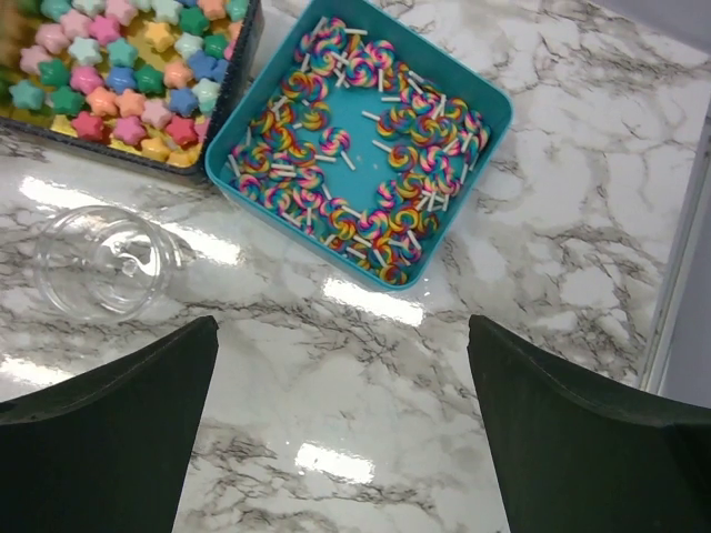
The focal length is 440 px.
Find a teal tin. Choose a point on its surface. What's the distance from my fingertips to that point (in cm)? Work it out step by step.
Where the fingertips would meet: at (340, 326), depth ≈ 14.9 cm
Teal tin: at (456, 80), depth ≈ 36.2 cm
Ahead = object depth − fingertip depth = 36.2 − 14.9 = 21.3 cm
Right of the fingertips ≈ 8.7 cm
Down from the fingertips ≈ -17.7 cm
Distance = √(ahead² + right² + down²) = √(21.3² + 8.7² + (-17.7)²) = 29.0 cm
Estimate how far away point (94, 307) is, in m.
0.352
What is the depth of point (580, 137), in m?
0.415
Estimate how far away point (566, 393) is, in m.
0.081
